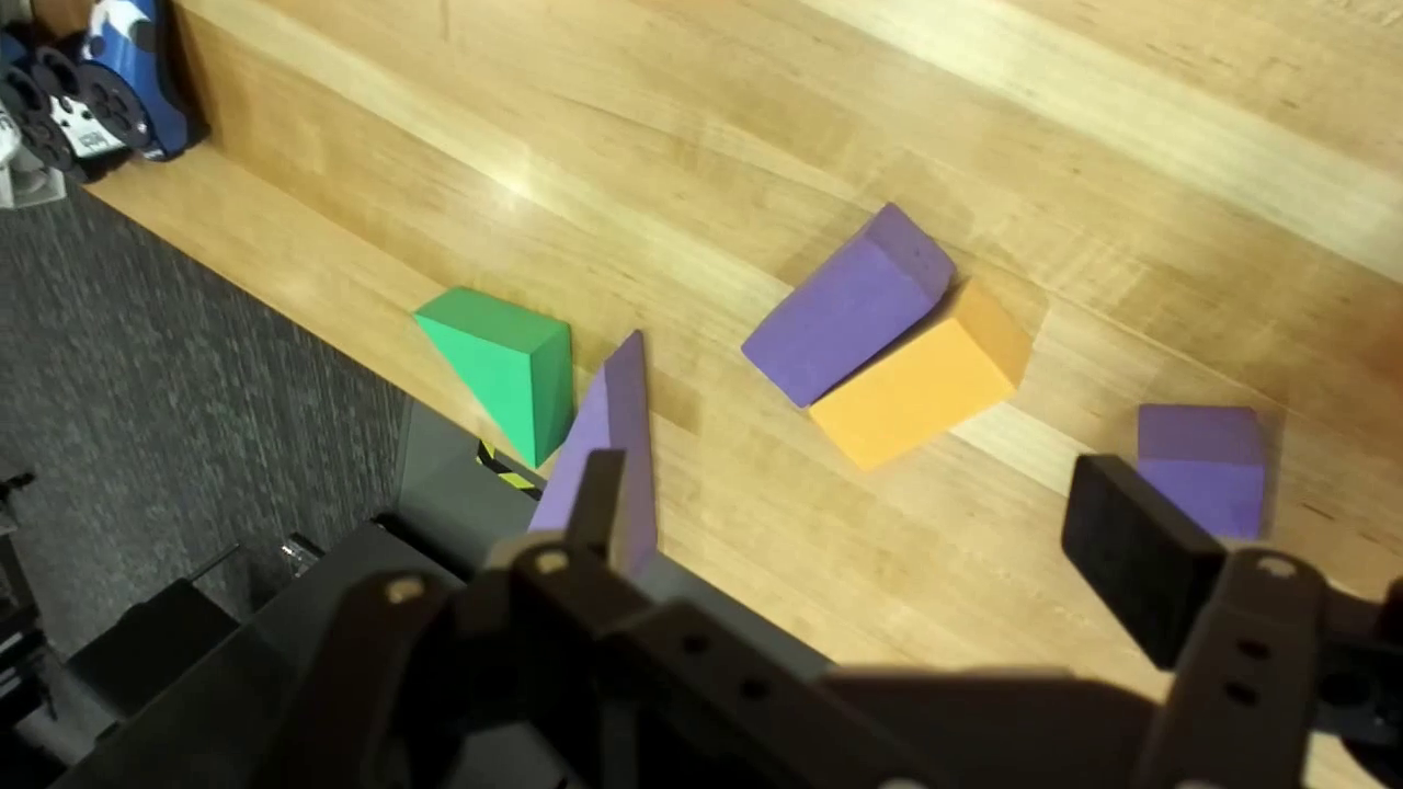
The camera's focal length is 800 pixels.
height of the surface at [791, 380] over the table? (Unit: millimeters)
40 mm
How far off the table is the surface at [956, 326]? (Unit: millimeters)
42 mm
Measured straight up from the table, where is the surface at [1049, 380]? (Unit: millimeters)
0 mm
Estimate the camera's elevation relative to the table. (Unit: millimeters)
304 mm
